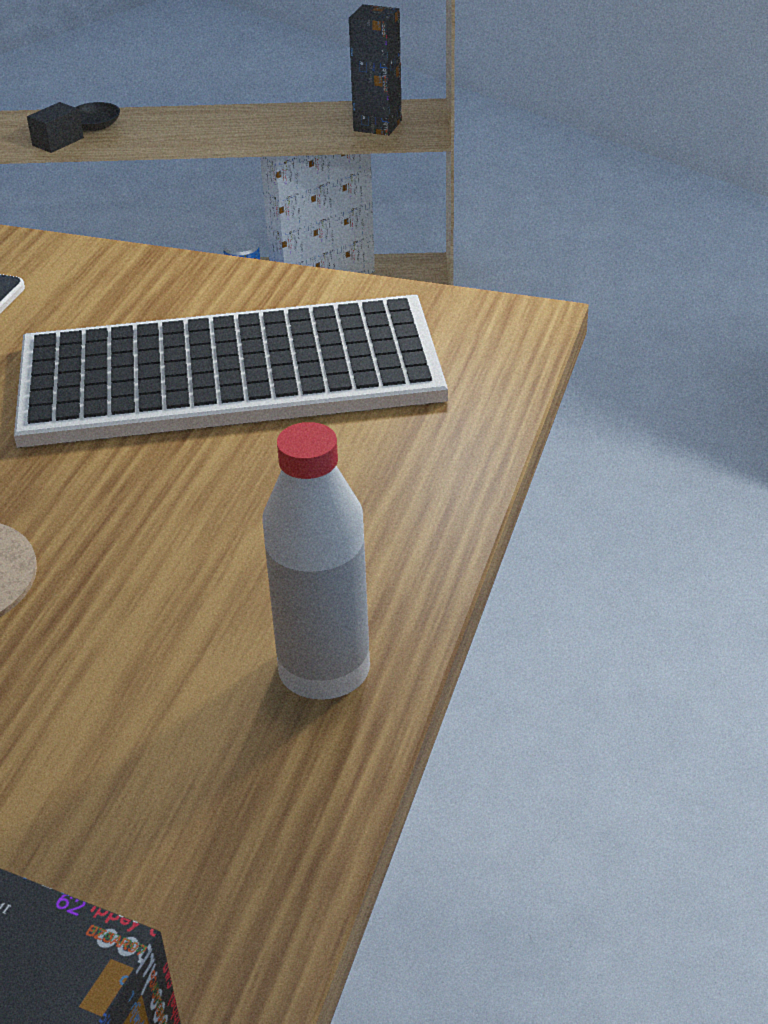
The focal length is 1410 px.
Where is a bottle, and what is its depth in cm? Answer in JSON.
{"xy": [316, 568], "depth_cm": 72.4}
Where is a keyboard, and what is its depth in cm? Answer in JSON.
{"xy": [225, 370], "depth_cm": 101.4}
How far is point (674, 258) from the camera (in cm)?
278.0
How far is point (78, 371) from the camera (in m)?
1.019
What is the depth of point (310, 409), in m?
0.989
